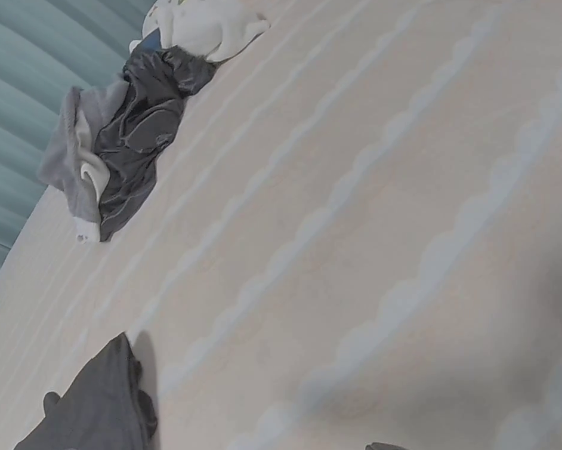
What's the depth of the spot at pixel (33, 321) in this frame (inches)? Somewhere near 17.1 in.
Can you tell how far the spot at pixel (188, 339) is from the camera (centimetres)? 20.3 cm from the camera.
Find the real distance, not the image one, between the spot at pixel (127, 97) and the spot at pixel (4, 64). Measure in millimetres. My estimate is 1293 mm.
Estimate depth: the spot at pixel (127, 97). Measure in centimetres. Roughly 41.9 cm.
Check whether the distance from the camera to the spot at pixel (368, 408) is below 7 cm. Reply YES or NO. NO
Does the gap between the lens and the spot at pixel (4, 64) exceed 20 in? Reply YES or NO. YES
